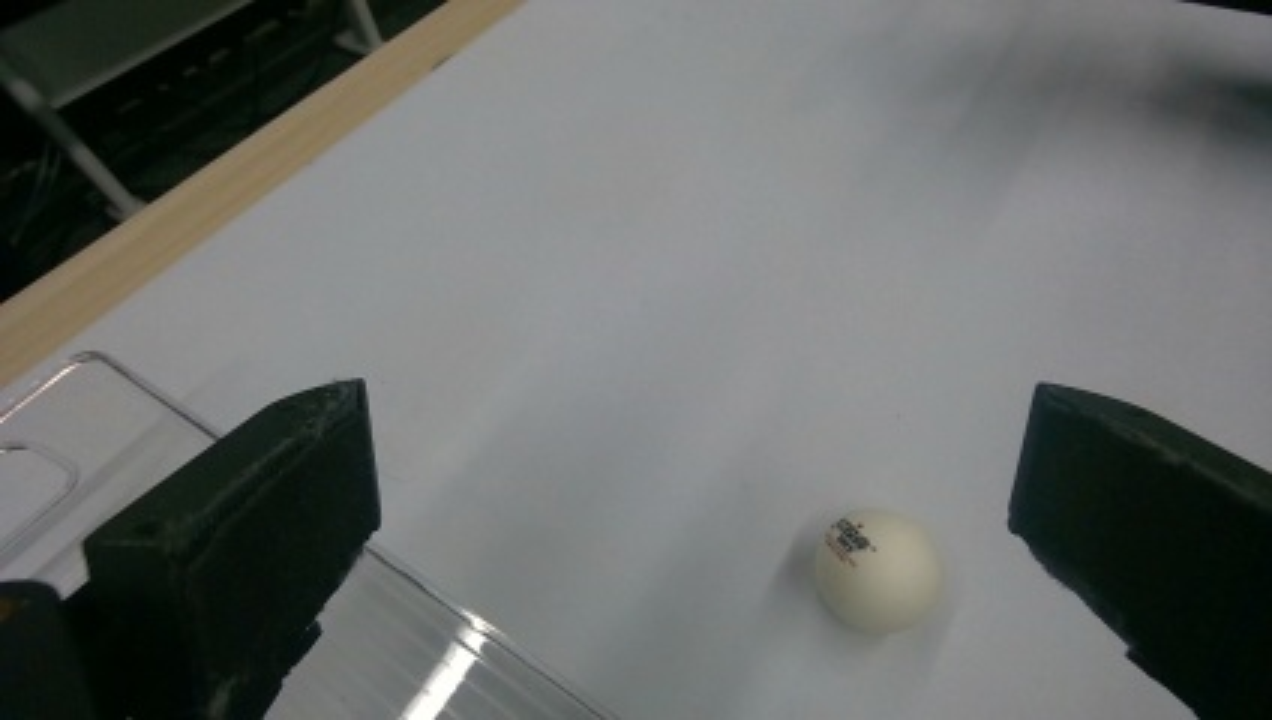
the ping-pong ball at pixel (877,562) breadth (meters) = 0.037
